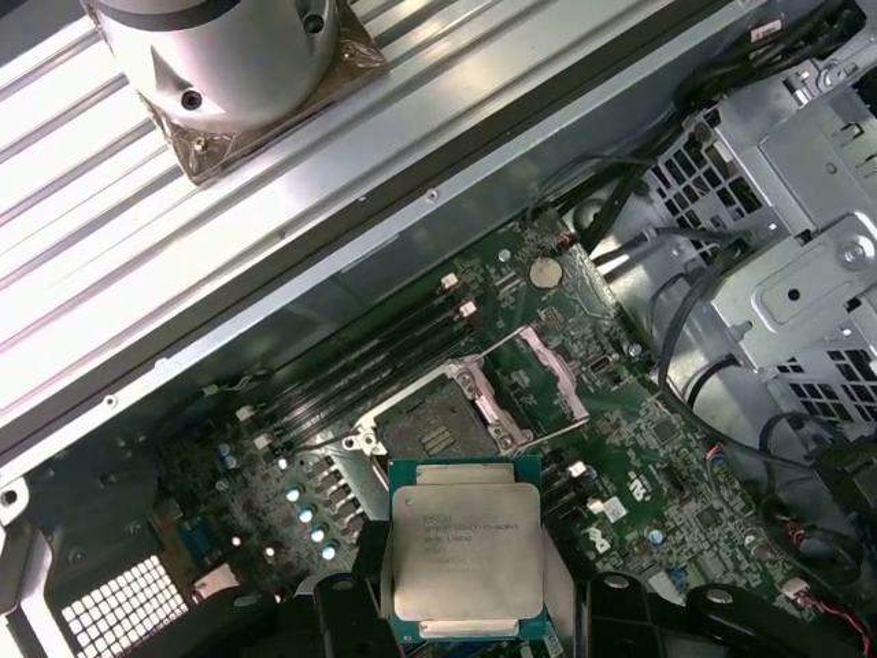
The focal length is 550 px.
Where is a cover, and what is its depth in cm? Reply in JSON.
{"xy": [561, 374], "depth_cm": 28.7}
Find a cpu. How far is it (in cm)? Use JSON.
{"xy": [465, 562], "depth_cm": 15.3}
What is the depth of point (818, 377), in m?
0.309
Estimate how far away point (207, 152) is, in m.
0.369
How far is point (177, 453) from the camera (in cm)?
34.1
